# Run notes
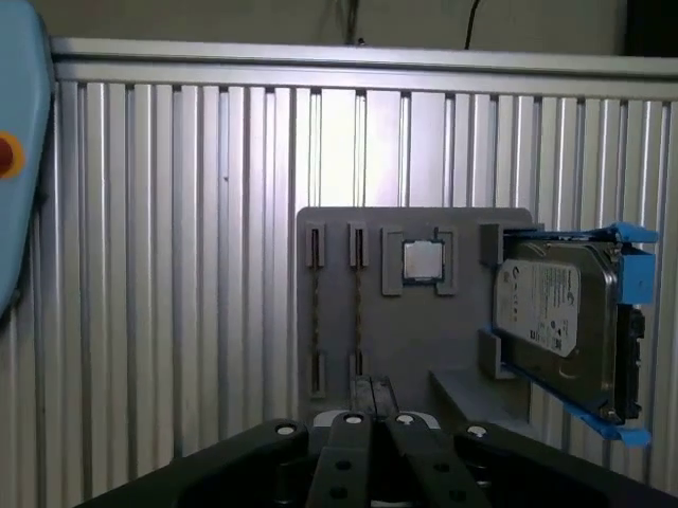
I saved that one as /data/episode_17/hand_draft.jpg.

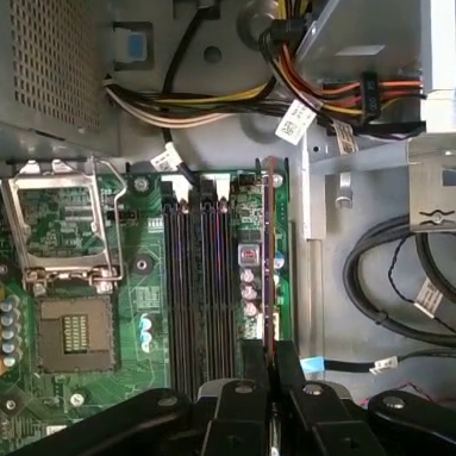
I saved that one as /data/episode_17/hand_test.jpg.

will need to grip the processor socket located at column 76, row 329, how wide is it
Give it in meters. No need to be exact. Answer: approx. 0.04 m
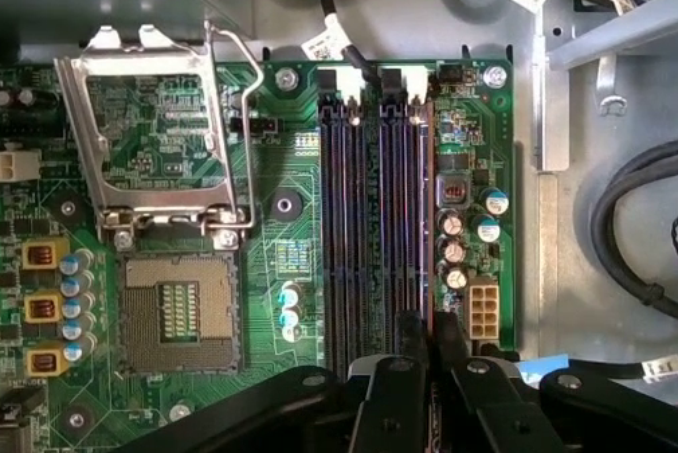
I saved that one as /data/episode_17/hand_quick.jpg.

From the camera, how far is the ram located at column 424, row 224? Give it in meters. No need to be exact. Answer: approx. 0.18 m
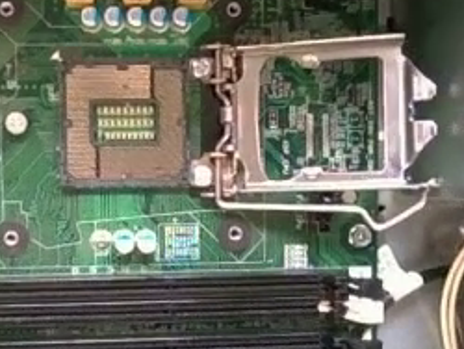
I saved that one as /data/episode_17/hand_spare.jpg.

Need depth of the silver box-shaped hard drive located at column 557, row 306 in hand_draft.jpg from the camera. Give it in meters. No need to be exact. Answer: approx. 0.27 m
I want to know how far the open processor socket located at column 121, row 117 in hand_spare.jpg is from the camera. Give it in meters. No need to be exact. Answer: approx. 0.24 m
